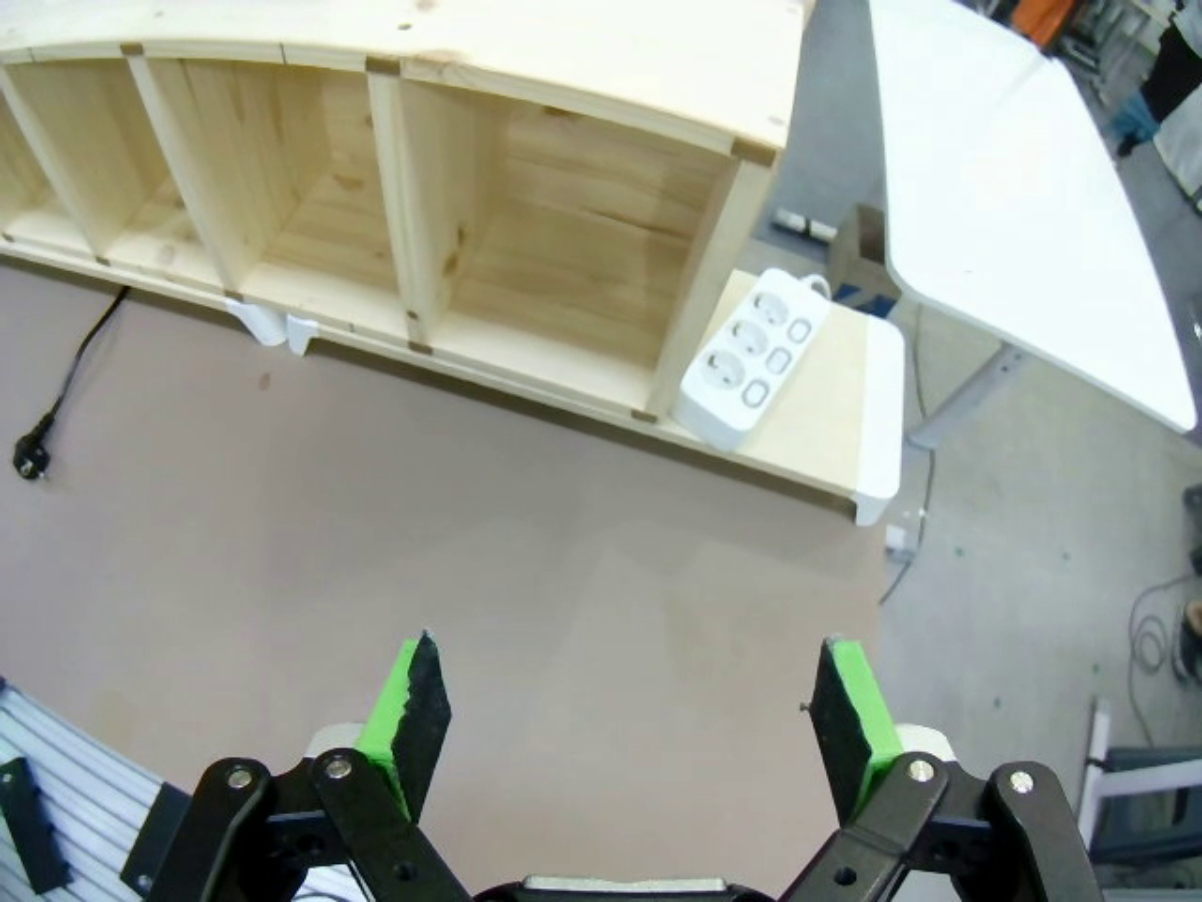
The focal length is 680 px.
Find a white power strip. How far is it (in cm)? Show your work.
Pixel: (737, 376)
Opposite edges: (720, 329), (787, 376)
Size in the image = √((787 − 720)² + (376 − 329)²) = 82 px
Physical size ≈ 7.1 cm
Depth = focal length × physical size / size in the image = 680 × 7.1 / 82 = 58.9 cm
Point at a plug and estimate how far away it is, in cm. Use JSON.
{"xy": [30, 459], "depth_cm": 48.6}
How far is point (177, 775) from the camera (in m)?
0.424
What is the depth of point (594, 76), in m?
0.292
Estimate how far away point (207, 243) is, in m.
0.468
